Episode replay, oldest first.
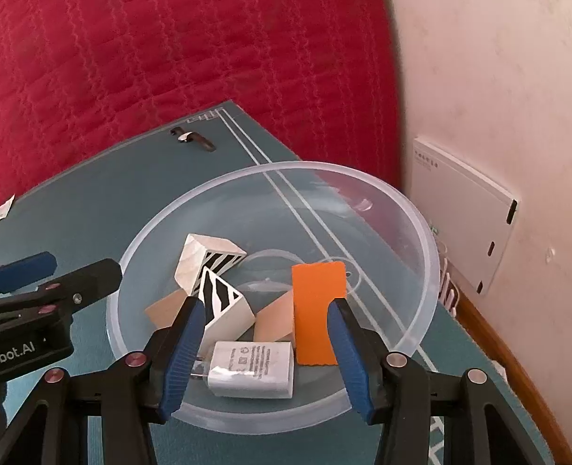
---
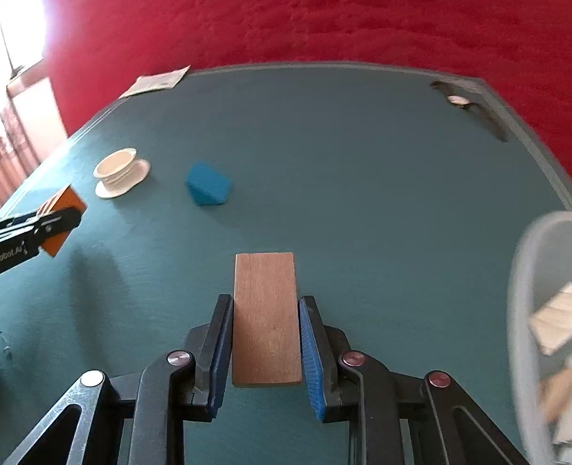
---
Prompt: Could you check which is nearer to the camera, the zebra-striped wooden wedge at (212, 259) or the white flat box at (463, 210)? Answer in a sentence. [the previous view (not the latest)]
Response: Between the zebra-striped wooden wedge at (212, 259) and the white flat box at (463, 210), the one closer to the camera is the zebra-striped wooden wedge.

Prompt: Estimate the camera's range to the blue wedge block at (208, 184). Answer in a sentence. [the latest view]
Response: Relative to the camera, the blue wedge block at (208, 184) sits at a depth of 0.231 meters.

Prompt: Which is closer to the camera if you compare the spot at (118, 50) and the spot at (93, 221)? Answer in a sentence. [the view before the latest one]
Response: Comparing the spot at (118, 50) with the spot at (93, 221), the nearer to the camera is the spot at (93, 221).

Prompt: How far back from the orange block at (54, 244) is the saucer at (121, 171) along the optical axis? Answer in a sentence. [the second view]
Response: Relative to the orange block at (54, 244), the saucer at (121, 171) is further back by 0.074 meters.

